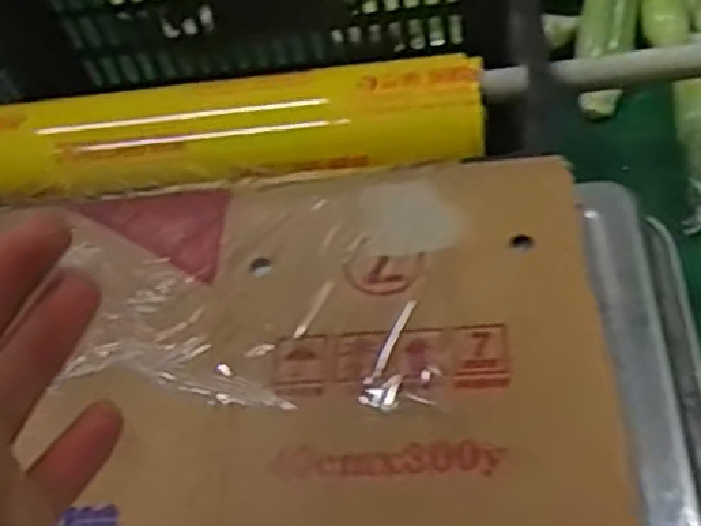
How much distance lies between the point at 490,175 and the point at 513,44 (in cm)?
27.9

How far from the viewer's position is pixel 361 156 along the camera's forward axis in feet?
2.063

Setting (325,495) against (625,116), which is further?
(625,116)

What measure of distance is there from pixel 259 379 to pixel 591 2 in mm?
689

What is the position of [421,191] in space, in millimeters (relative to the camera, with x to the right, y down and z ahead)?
(41, -41, 503)

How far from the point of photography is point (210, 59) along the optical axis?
102.8cm

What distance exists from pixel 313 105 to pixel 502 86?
13.8cm

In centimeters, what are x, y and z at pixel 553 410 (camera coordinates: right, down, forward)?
(9.4, 6.8, 40.5)

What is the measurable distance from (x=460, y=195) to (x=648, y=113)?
52.0cm

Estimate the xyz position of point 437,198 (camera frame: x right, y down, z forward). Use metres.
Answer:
(0.049, -0.037, 0.495)

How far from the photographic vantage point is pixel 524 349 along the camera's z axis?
0.423m

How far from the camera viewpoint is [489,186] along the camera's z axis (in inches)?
19.43

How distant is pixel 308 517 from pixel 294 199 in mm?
195

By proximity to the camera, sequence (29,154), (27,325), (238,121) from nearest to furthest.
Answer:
(27,325), (238,121), (29,154)

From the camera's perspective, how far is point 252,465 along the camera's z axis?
0.403 m

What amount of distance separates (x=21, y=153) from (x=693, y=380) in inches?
20.00

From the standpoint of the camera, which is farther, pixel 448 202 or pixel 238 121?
pixel 238 121

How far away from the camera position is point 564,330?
42.7 cm

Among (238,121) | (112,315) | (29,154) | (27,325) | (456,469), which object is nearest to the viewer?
(27,325)

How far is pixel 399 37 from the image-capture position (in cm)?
88.6

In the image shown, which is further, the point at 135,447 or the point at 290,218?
the point at 290,218

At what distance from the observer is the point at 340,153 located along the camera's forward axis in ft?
2.051

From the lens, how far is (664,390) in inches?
15.97
